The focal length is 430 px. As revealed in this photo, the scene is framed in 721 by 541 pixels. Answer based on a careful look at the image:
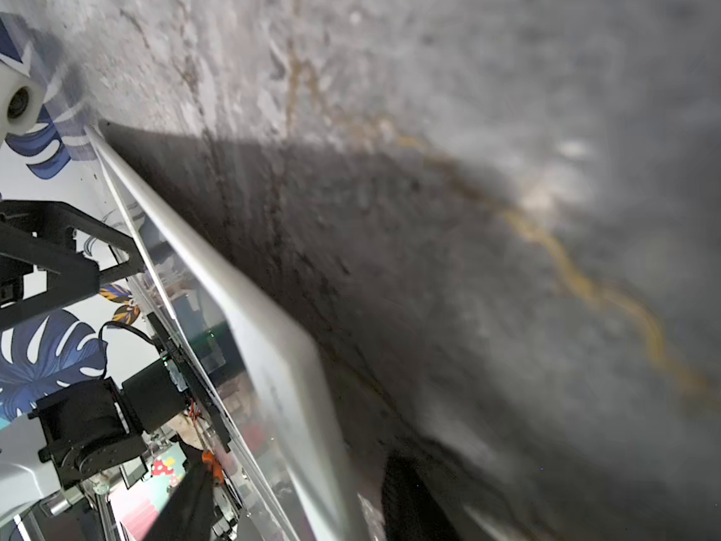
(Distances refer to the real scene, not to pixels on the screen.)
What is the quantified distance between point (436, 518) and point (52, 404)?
0.48 m

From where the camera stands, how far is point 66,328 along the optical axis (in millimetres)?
652

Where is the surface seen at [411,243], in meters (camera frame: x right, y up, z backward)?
(0.006, 0.003, -0.058)

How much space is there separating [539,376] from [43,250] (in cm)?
22.3

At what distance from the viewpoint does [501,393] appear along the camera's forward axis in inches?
2.34

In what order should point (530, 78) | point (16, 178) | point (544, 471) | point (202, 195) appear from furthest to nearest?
point (16, 178) → point (202, 195) → point (544, 471) → point (530, 78)

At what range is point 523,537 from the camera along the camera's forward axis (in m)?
0.07

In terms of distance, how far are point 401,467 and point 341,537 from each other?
0.02m

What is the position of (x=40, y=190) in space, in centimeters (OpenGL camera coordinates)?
(-46.2, 10.7, -55.6)

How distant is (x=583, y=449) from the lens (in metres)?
0.05

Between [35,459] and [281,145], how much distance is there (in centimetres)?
45.8

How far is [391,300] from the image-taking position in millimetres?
69

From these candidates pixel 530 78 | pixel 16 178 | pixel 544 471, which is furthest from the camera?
pixel 16 178

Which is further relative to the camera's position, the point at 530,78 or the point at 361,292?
the point at 361,292

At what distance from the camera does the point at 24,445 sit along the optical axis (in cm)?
37.7

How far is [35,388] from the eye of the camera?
2.142 ft

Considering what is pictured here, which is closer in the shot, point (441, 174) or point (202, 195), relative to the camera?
point (441, 174)

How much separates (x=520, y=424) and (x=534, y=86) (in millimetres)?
40

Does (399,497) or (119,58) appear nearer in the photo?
(399,497)

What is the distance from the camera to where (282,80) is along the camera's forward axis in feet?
0.20

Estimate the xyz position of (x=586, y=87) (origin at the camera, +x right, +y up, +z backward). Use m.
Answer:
(0.017, 0.013, -0.034)

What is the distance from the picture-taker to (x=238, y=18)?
0.06 m

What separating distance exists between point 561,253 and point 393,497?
6.8 cm
